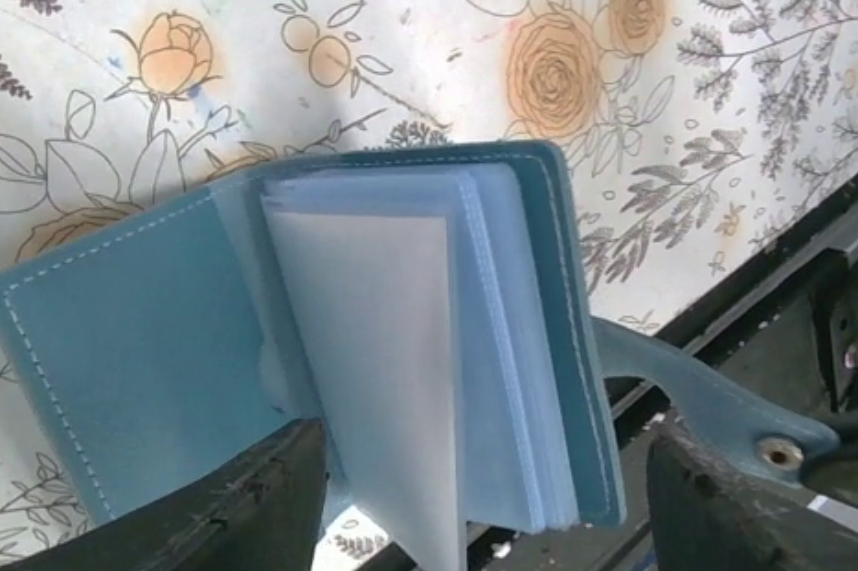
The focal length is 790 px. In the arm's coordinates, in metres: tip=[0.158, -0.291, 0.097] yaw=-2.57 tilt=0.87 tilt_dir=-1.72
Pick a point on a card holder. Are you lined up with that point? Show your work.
Card holder: at (169, 331)
Spot straight below the gripper: (415, 405)
Error right in the picture ~ -0.035 m
Error up in the picture ~ 0.012 m
Picture right, in the arm's axes = (cos(yaw), sin(yaw)) = (cos(-2.57), sin(-2.57)) = (-0.841, -0.541)
Picture up, in the arm's axes = (-sin(yaw), cos(yaw)) = (0.541, -0.841)
Move = error right * picture right + error up * picture up = -0.035 * (-0.841, -0.541) + 0.012 * (0.541, -0.841) = (0.036, 0.009) m
Target = tip + move = (0.158, -0.291) + (0.036, 0.009) = (0.194, -0.282) m
Distance to move = sqrt(0.036**2 + 0.009**2) = 0.037 m
Lined up (within 0.02 m)? 0.037 >= 0.02, so no
